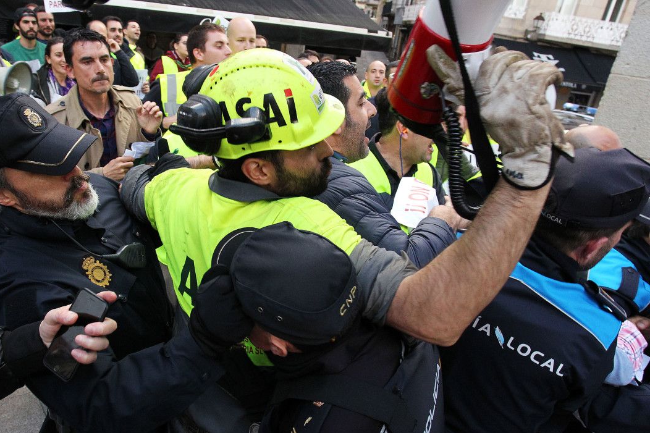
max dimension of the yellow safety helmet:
263 mm
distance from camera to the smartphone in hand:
798 mm
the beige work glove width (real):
112 mm
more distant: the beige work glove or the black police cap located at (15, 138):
The black police cap
